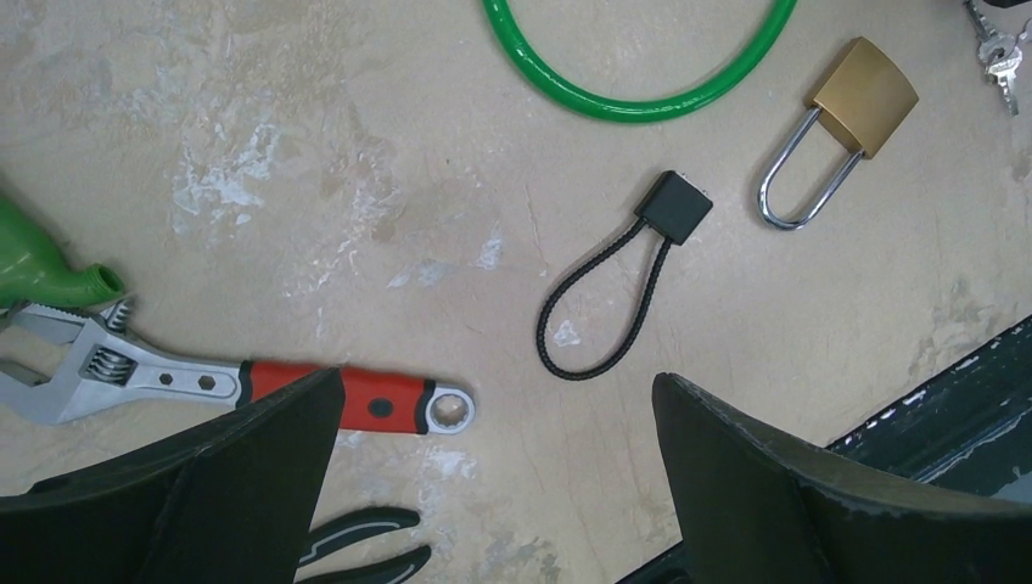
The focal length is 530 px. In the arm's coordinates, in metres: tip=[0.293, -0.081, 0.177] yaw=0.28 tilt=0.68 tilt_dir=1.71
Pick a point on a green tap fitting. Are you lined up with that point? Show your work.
Green tap fitting: at (37, 279)
Where the gripper would land if lowered straight down: (475, 290)
Offset right in the picture: about -0.217 m
Offset up in the picture: about 0.012 m
Picture right, in the arm's axes = (cos(yaw), sin(yaw)) = (cos(0.28), sin(0.28)) = (0.961, 0.276)
Picture up, in the arm's axes = (-sin(yaw), cos(yaw)) = (-0.276, 0.961)
Move = offset right * picture right + offset up * picture up = -0.217 * (0.961, 0.276) + 0.012 * (-0.276, 0.961) = (-0.212, -0.048) m
Target = tip + move = (0.293, -0.081) + (-0.212, -0.048) = (0.081, -0.129) m
Length of the move = sqrt((-0.212)^2 + (-0.048)^2) = 0.217 m
Lined up (within 0.02 m)? 0.217 >= 0.02, so no
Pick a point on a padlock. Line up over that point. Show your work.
Padlock: at (862, 100)
Where the gripper would land if lowered straight down: (475, 290)
Offset right in the picture: about 0.227 m
Offset up in the picture: about 0.113 m
Picture right, in the arm's axes = (cos(yaw), sin(yaw)) = (cos(0.28), sin(0.28)) = (0.961, 0.276)
Picture up, in the arm's axes = (-sin(yaw), cos(yaw)) = (-0.276, 0.961)
Move = offset right * picture right + offset up * picture up = 0.227 * (0.961, 0.276) + 0.113 * (-0.276, 0.961) = (0.187, 0.171) m
Target = tip + move = (0.293, -0.081) + (0.187, 0.171) = (0.480, 0.090) m
Length of the move = sqrt(0.187^2 + 0.171^2) = 0.253 m
Lined up before the move (within 0.02 m)? 0.253 >= 0.02, so no
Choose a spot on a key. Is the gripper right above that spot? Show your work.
Key: at (998, 43)
Where the gripper would land if lowered straight down: (475, 290)
Offset right in the picture: about 0.327 m
Offset up in the picture: about 0.153 m
Picture right, in the arm's axes = (cos(yaw), sin(yaw)) = (cos(0.28), sin(0.28)) = (0.961, 0.276)
Picture up, in the arm's axes = (-sin(yaw), cos(yaw)) = (-0.276, 0.961)
Move = offset right * picture right + offset up * picture up = 0.327 * (0.961, 0.276) + 0.153 * (-0.276, 0.961) = (0.272, 0.237) m
Target = tip + move = (0.293, -0.081) + (0.272, 0.237) = (0.565, 0.156) m
Length of the move = sqrt(0.272^2 + 0.237^2) = 0.361 m
Lined up (within 0.02 m)? 0.361 >= 0.02, so no
